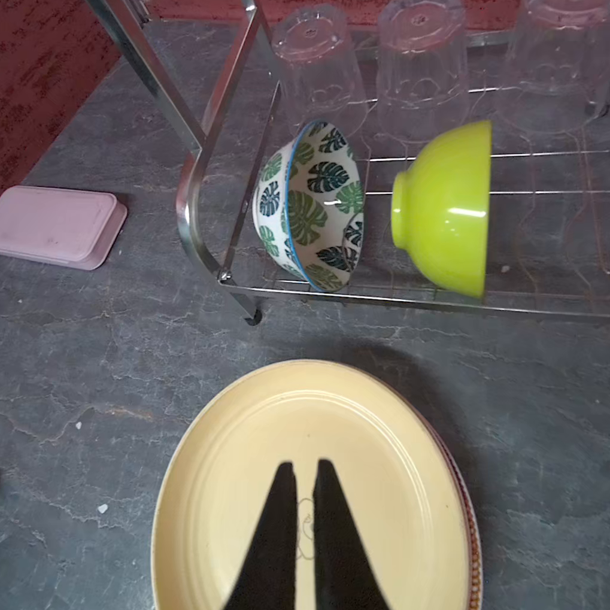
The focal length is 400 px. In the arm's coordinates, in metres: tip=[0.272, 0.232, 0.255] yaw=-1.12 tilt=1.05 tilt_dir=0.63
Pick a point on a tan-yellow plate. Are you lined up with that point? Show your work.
Tan-yellow plate: at (300, 411)
Spot straight below the gripper: (391, 509)
Error right in the picture ≈ -0.059 m
Error up in the picture ≈ 0.060 m
Picture right, in the arm's axes = (cos(yaw), sin(yaw)) = (cos(-1.12), sin(-1.12)) = (0.436, -0.900)
Picture up, in the arm's axes = (-sin(yaw), cos(yaw)) = (0.900, 0.436)
Move = error right × picture right + error up × picture up = -0.059 × (0.436, -0.900) + 0.060 × (0.900, 0.436) = (0.028, 0.079) m
Target = tip + move = (0.272, 0.232) + (0.028, 0.079) = (0.300, 0.311) m
Distance to move = √(0.028² + 0.079²) = 0.084 m
Lined up (within 0.02 m)? 0.084 ≥ 0.02, so no
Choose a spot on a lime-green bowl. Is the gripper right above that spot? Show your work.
Lime-green bowl: at (439, 222)
Spot straight below the gripper: (391, 509)
Error right in the picture ≈ 0.058 m
Error up in the picture ≈ 0.142 m
Picture right, in the arm's axes = (cos(yaw), sin(yaw)) = (cos(-1.12), sin(-1.12)) = (0.436, -0.900)
Picture up, in the arm's axes = (-sin(yaw), cos(yaw)) = (0.900, 0.436)
Move = error right × picture right + error up × picture up = 0.058 × (0.436, -0.900) + 0.142 × (0.900, 0.436) = (0.153, 0.010) m
Target = tip + move = (0.272, 0.232) + (0.153, 0.010) = (0.425, 0.242) m
Distance to move = √(0.153² + 0.010²) = 0.153 m
Lined up (within 0.02 m)? 0.153 ≥ 0.02, so no
